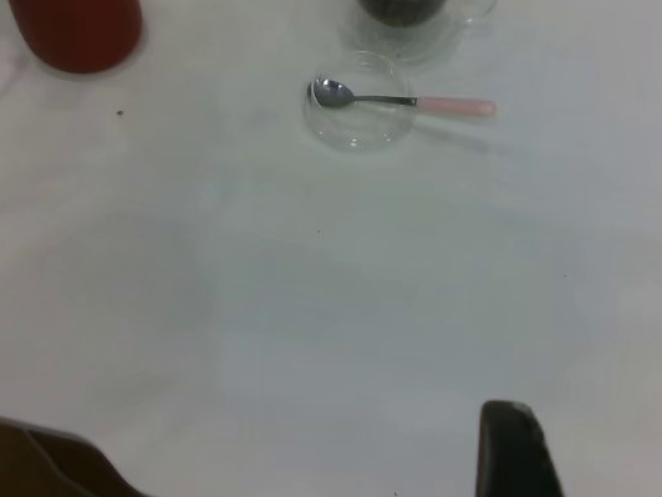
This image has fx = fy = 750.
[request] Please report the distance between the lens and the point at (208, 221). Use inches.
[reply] I'd say 21.5 in.
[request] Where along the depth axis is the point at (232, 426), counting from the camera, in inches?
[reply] It's roughly 18.6 in from the lens.
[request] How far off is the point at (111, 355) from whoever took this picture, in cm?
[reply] It's about 49.7 cm away.
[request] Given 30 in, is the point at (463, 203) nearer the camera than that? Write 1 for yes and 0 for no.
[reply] 1
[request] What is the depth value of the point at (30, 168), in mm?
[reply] Roughly 570 mm.
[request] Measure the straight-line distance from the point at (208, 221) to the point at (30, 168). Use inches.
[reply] Close to 5.6 in.
